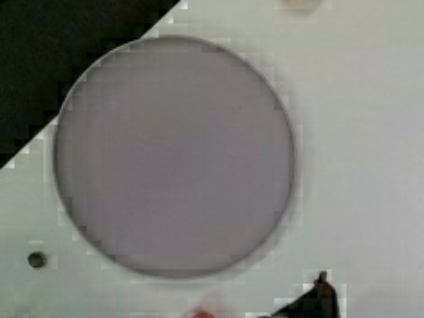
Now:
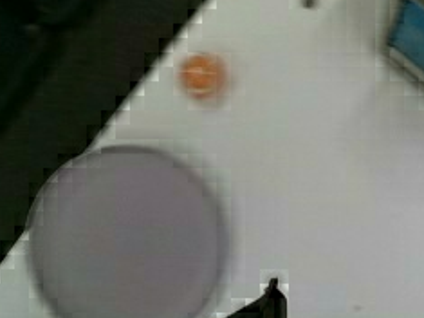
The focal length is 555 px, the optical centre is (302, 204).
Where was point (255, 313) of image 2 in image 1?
on the gripper
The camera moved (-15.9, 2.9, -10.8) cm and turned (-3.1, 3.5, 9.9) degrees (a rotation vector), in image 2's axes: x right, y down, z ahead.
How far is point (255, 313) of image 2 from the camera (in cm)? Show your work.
In image 1: it moves with the camera, so can't triangulate
Depth by eye: about 13.7 cm
